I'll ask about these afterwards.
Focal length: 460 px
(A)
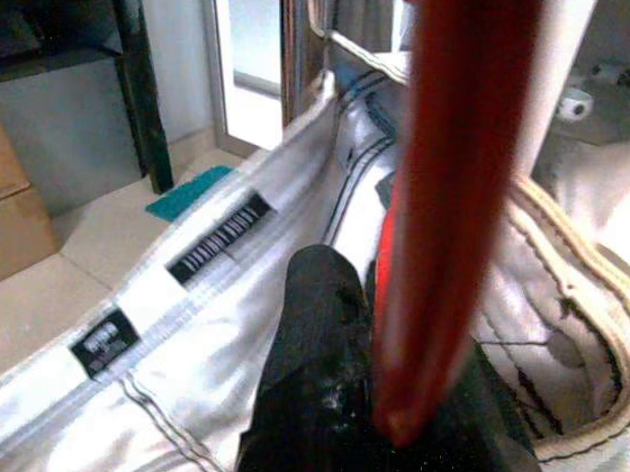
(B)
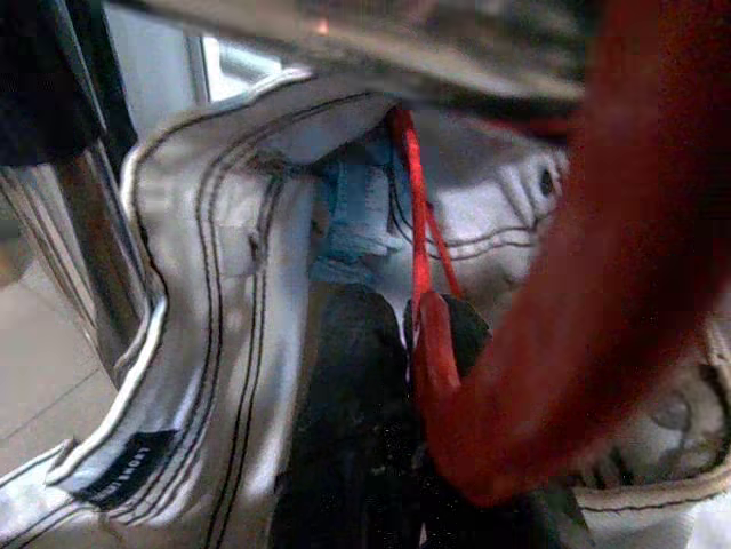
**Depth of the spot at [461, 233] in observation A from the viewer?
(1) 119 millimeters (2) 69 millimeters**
2

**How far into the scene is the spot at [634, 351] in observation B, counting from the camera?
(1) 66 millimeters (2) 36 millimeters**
1

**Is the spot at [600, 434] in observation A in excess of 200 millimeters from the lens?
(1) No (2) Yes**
1

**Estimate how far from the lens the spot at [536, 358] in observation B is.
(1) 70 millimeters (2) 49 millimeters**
1

